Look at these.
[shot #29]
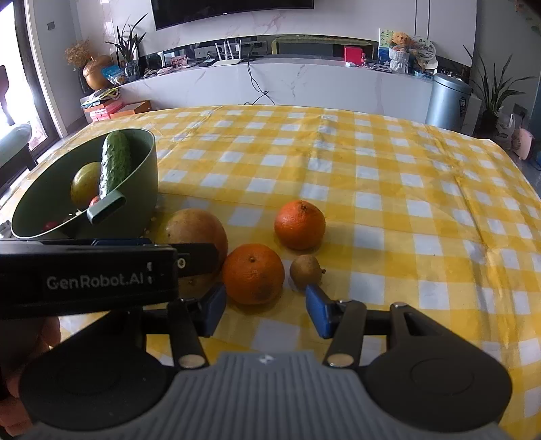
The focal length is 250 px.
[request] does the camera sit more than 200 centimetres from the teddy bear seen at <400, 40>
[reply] nope
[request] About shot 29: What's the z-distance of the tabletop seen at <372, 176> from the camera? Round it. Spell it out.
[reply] thirty centimetres
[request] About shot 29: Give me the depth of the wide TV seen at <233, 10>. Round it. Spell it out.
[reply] one hundred twenty-four centimetres
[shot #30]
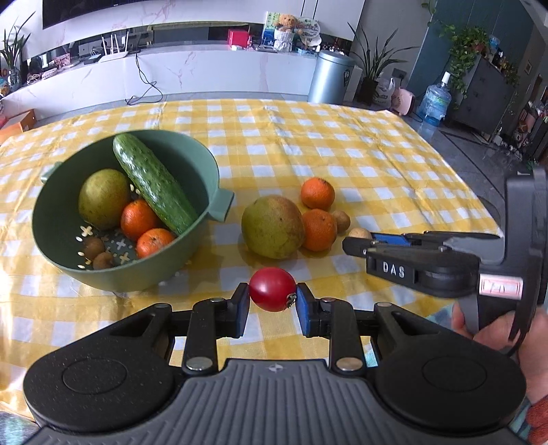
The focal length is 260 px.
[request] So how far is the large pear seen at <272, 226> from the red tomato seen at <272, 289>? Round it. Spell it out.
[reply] ten centimetres
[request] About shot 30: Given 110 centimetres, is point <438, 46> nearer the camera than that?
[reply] nope
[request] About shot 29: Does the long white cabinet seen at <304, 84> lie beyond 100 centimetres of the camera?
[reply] yep
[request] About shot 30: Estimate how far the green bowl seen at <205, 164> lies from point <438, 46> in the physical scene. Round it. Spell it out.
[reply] two hundred eighty centimetres
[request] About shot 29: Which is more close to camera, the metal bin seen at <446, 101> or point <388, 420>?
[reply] point <388, 420>
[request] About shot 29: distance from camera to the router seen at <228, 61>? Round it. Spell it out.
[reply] one hundred fifty centimetres
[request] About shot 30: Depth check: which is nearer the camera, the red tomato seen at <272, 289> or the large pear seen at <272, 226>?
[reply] the red tomato
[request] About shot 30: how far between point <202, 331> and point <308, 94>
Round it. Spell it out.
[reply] one hundred eighty-four centimetres
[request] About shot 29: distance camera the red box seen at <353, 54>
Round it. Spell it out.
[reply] one hundred thirty-one centimetres
